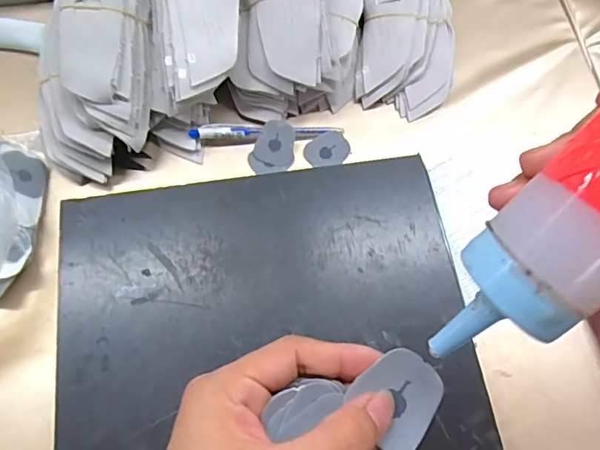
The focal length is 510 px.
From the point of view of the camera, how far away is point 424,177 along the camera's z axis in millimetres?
428

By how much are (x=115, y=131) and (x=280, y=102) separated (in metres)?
0.14

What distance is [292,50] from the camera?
1.422 ft

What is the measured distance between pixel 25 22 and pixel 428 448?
0.52 m

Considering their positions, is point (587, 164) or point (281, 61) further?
point (281, 61)

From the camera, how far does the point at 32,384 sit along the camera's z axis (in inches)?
14.97

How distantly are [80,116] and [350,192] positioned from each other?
0.748 ft

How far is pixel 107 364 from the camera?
1.191 ft

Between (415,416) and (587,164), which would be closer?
(587,164)

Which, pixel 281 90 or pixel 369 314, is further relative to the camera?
pixel 281 90

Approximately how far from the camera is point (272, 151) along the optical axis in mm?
449

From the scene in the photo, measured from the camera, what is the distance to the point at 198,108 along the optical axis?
0.44 metres

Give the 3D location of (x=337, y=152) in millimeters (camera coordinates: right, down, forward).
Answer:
(33, -65, 454)

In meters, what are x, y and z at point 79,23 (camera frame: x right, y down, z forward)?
(-0.183, -0.167, 0.416)

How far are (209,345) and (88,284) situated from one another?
105 mm

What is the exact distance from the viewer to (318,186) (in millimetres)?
424

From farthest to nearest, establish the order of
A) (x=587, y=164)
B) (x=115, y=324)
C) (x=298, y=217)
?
(x=298, y=217) > (x=115, y=324) > (x=587, y=164)

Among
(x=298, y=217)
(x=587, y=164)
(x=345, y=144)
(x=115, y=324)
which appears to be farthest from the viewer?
(x=345, y=144)

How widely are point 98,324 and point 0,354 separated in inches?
3.42

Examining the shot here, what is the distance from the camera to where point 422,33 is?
467mm

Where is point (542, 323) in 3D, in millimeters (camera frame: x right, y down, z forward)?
(80, 33, 169)

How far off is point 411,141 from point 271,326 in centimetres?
21.3

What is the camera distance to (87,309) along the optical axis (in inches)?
14.82
